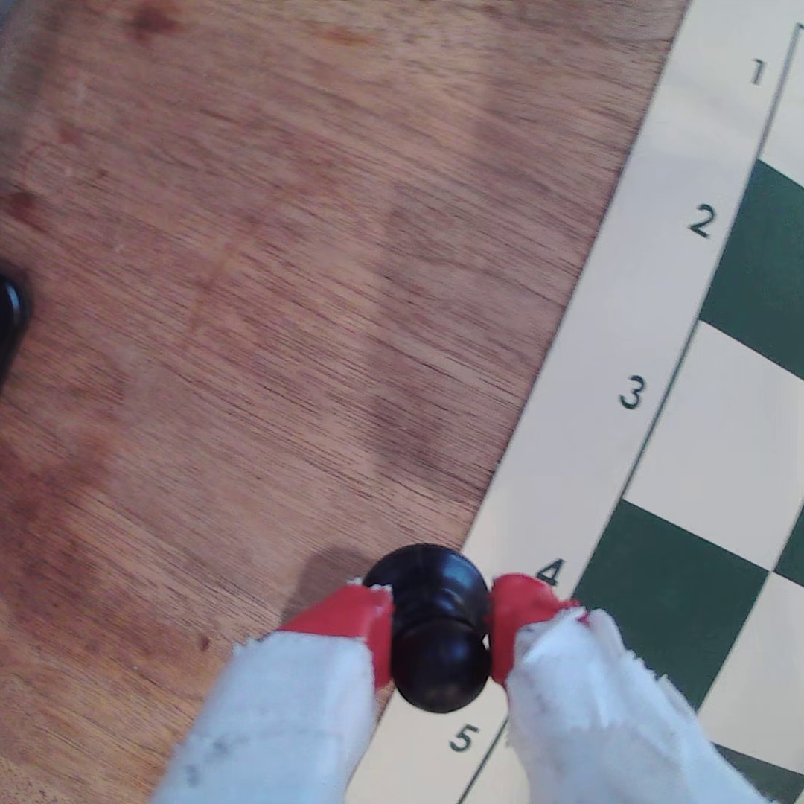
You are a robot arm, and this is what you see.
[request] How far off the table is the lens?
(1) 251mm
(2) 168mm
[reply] 2
